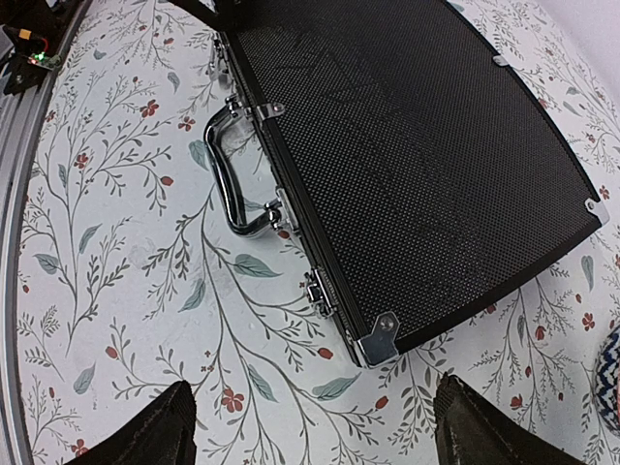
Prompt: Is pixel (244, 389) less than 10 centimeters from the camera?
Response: No.

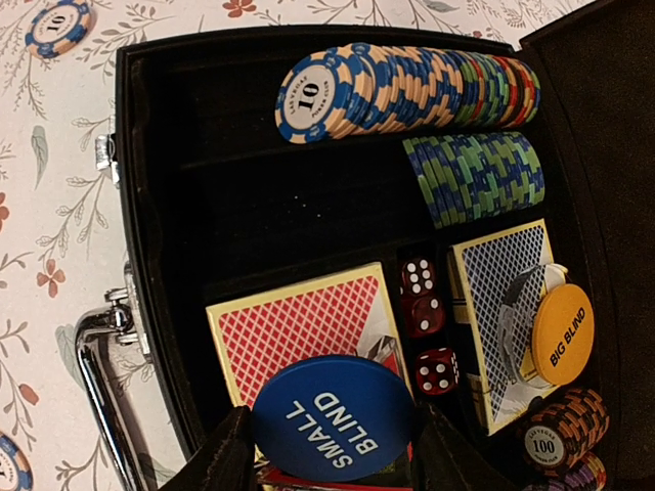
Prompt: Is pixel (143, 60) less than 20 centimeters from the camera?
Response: Yes.

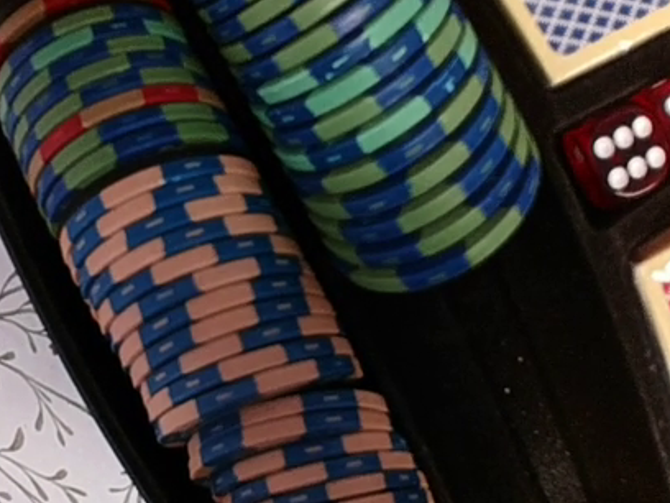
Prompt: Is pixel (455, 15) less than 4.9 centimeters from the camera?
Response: No.

